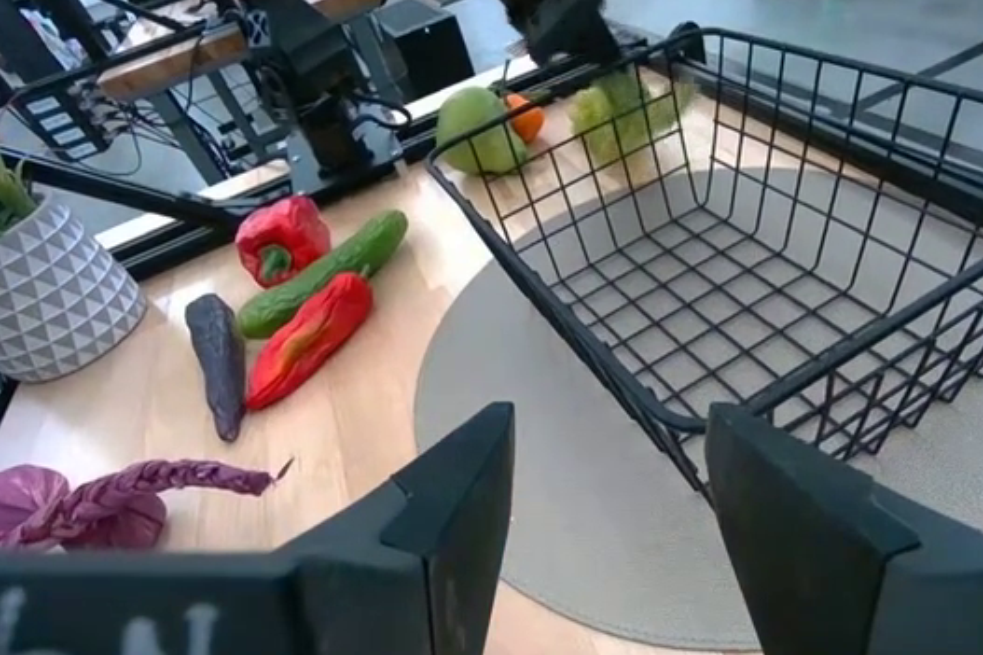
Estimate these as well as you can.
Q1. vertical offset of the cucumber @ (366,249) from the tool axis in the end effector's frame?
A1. down by 5.4 cm

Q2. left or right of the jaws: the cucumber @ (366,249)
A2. left

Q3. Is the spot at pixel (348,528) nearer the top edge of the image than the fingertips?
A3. no

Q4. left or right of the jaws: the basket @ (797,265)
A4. right

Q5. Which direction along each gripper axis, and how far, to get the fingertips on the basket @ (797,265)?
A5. right by 13.9 cm / down by 4.0 cm / forward by 28.3 cm

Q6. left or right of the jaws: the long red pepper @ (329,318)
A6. left

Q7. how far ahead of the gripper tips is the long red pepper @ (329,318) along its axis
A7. 32.1 cm

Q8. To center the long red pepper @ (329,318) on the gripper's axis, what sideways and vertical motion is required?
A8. left by 18.5 cm / down by 8.9 cm

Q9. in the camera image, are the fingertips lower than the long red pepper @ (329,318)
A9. yes

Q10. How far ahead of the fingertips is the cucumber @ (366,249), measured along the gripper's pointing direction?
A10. 39.5 cm

